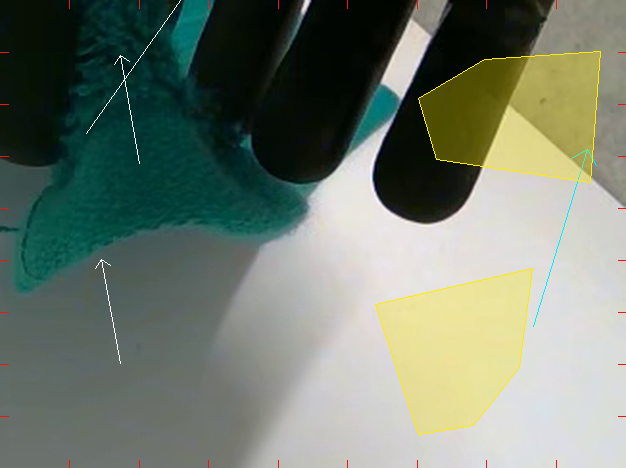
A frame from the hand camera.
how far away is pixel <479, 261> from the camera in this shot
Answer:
About 36 cm.
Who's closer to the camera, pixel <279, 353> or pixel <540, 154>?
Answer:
Pixel <279, 353>.
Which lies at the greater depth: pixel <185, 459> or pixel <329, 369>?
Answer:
Pixel <329, 369>.
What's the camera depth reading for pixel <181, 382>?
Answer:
About 20 cm.
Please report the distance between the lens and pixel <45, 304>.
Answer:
About 19 cm.
